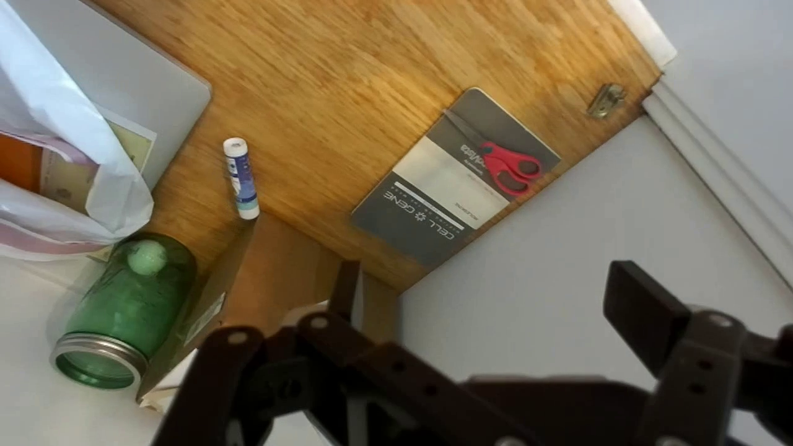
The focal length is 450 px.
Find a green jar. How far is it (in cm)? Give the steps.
Pixel: (130, 303)
Edges: (90, 289), (167, 335)
Apparent size = sqrt((167 - 90)^2 + (335 - 289)^2) = 90 px
Real size ≈ 9.4 cm
Distance = focal length * real size / apparent size = 450 * 9.4 / 90 = 47.0 cm
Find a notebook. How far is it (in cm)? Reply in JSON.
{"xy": [455, 179], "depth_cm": 49.7}
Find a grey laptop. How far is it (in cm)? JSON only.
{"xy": [155, 74], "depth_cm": 41.6}
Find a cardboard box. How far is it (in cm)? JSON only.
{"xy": [279, 266], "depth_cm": 48.8}
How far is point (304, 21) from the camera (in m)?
0.396
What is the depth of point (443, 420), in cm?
7.5
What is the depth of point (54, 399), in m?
0.481
